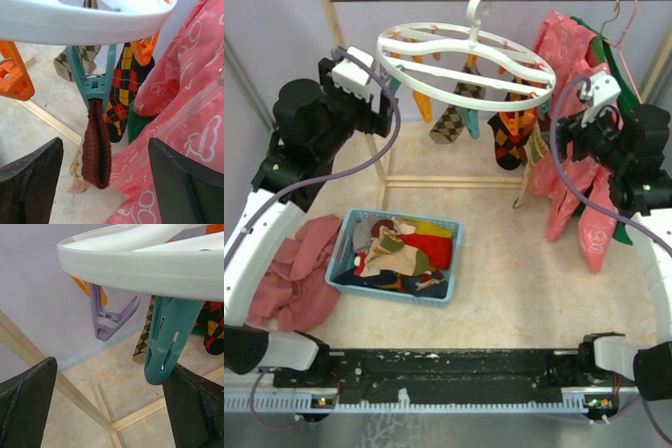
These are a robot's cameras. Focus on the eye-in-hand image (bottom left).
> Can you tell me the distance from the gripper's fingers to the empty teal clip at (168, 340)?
5.9 centimetres
